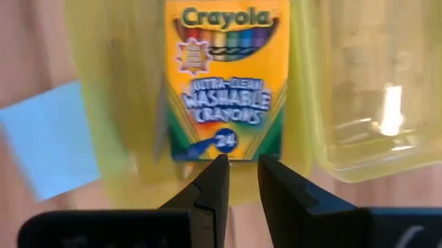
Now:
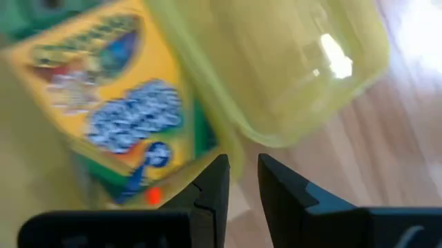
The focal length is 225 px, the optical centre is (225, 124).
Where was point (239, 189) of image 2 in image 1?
hidden
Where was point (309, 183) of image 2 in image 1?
on the gripper
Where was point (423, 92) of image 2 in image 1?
out of view
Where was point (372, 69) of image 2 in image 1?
out of view
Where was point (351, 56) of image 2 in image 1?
out of view
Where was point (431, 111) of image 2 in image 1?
out of view
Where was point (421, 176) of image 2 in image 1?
out of view
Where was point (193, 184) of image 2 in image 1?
on the gripper
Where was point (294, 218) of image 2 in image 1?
on the gripper
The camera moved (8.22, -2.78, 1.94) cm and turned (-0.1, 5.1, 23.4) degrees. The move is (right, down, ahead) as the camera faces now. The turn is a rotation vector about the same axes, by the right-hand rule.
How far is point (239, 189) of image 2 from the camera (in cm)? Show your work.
Match in image 1: hidden, so can't triangulate
Depth by eye ≈ 18.1 cm
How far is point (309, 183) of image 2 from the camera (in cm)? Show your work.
Match in image 1: it moves with the camera, so can't triangulate
Depth by eye ≈ 7.3 cm
